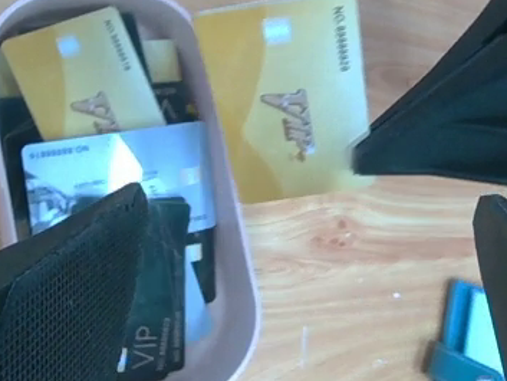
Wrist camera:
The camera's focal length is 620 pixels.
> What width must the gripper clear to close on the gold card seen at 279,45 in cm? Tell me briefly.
Somewhere near 5.2 centimeters.
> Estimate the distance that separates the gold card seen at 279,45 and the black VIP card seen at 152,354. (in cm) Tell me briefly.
approx 16.9 centimeters
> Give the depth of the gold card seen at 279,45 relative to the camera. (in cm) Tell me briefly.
About 20.9 centimeters from the camera.
